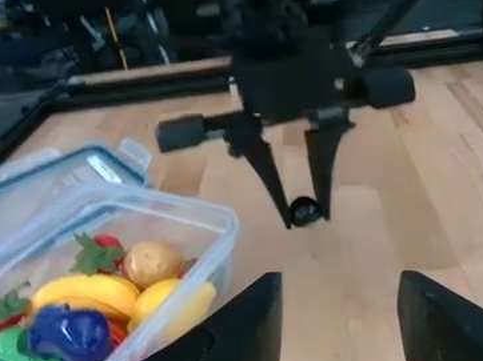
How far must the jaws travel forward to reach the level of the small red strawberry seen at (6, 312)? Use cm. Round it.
16
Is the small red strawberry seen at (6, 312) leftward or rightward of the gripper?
left
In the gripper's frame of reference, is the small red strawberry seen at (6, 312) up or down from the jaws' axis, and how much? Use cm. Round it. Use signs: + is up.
-11
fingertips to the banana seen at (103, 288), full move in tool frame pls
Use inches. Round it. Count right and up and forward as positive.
-6, -4, 7
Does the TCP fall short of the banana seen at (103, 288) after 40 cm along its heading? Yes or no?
no
